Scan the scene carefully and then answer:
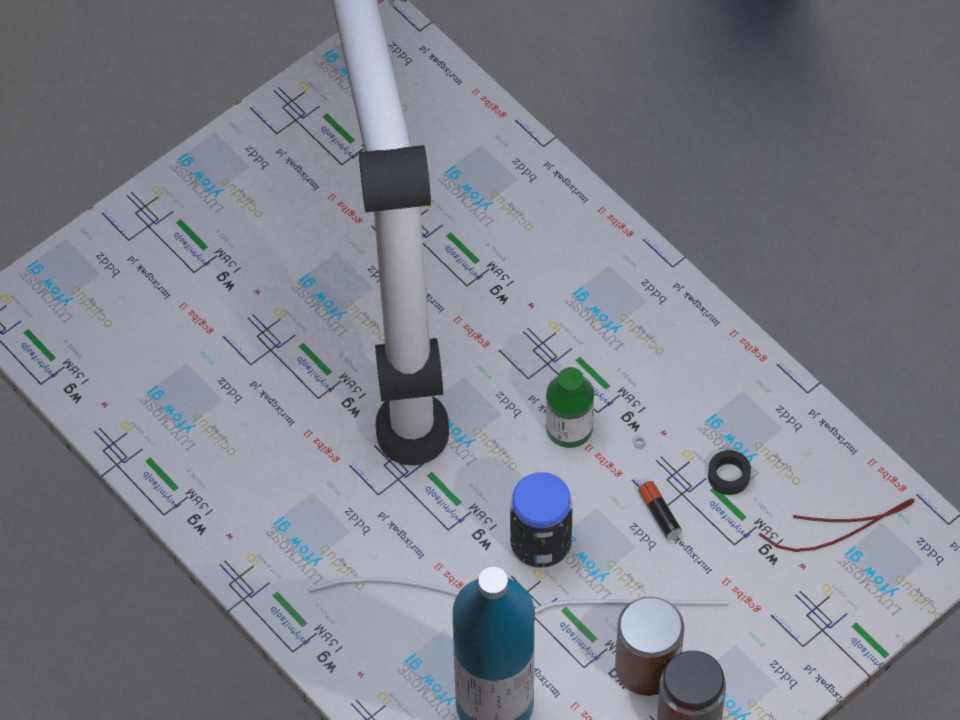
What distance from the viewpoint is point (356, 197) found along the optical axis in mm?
4147

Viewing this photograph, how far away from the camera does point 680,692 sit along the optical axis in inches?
145.44

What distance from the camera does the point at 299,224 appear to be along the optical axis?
13.544ft

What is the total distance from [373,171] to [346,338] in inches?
19.47

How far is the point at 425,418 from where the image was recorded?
12.824 ft

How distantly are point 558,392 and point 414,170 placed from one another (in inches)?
16.50

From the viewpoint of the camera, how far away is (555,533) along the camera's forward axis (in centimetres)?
381.9

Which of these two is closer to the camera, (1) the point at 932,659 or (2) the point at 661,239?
(2) the point at 661,239

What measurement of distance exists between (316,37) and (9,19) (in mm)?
483

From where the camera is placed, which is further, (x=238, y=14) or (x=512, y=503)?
(x=238, y=14)

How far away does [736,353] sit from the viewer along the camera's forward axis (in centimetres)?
403.2

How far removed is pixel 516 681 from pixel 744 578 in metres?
0.352

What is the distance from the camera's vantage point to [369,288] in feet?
13.392

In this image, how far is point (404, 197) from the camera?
3.596 meters

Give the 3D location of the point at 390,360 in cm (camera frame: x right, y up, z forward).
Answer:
(-10.1, -0.1, 381.2)

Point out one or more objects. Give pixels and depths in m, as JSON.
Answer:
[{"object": "bottle", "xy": [569, 408], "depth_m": 3.897}]

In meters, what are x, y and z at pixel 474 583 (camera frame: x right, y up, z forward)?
(-0.006, -0.237, 3.591)

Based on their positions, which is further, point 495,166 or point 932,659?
point 932,659
